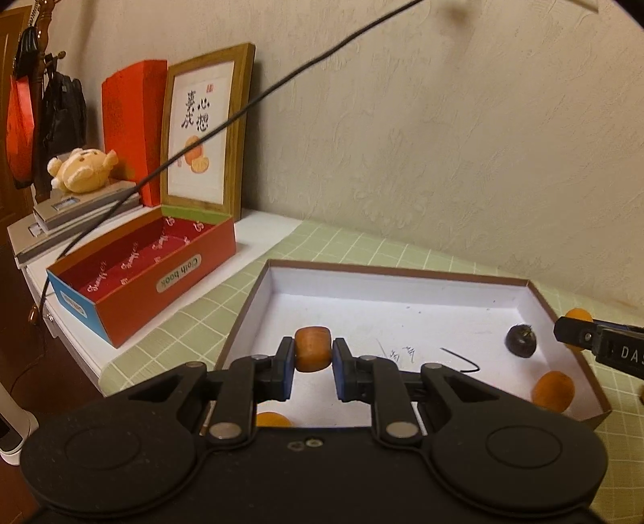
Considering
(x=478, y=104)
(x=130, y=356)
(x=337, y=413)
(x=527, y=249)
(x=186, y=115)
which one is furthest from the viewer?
(x=186, y=115)

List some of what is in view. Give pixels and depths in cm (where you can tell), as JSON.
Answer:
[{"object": "open red box", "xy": [141, 274], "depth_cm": 27.1}, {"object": "black cable", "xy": [250, 105]}, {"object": "small brown-orange fruit", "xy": [313, 354], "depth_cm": 13.6}, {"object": "plush toy", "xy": [83, 169], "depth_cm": 50.5}, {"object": "white shallow box", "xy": [278, 278], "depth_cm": 33.8}, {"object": "dark fruit", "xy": [520, 341], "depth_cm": 25.3}]

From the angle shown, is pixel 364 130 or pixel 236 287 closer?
pixel 236 287

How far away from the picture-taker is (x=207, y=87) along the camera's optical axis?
1.558 feet

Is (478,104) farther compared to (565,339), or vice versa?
(478,104)

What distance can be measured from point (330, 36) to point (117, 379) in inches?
21.74

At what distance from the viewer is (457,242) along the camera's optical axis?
45.3 cm

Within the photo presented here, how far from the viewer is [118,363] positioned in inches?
9.27

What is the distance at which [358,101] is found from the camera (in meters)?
0.422

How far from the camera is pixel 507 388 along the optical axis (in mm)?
223

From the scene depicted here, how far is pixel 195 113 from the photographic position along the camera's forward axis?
507 millimetres

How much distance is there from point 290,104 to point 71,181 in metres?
0.536

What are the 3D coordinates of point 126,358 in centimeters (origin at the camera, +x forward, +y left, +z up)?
(24.3, 18.6, -8.4)

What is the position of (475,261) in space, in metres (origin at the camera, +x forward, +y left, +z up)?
(0.449, -0.263, 0.018)

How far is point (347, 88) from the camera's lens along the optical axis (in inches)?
16.44

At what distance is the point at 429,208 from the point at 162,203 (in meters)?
0.579

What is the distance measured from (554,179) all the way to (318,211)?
0.420 m

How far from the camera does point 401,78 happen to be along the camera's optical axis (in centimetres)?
37.3
